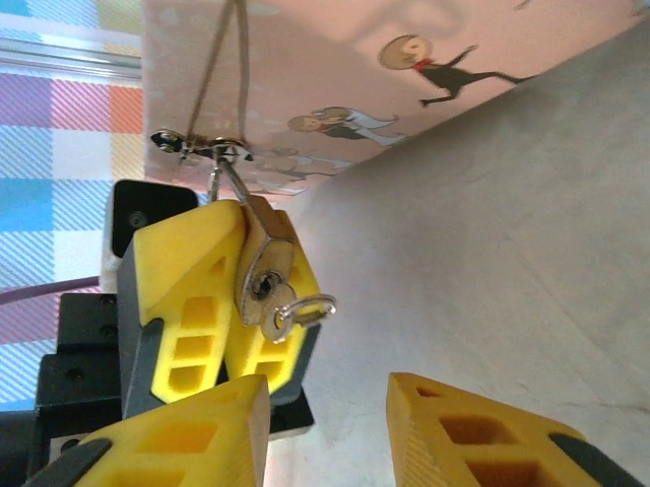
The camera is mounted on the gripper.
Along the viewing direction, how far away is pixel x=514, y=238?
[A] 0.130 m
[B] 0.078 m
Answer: [A] 0.130 m
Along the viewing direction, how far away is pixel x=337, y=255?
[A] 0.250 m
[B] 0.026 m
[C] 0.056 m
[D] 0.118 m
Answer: [A] 0.250 m
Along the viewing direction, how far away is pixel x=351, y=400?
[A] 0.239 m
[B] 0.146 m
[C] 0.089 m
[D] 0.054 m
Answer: [A] 0.239 m
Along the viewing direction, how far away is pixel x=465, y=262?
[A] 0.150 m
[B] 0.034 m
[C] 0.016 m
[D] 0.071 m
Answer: [A] 0.150 m
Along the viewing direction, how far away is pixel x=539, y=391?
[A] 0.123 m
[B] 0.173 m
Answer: [A] 0.123 m
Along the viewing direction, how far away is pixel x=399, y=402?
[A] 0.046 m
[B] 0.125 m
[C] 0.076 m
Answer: [C] 0.076 m
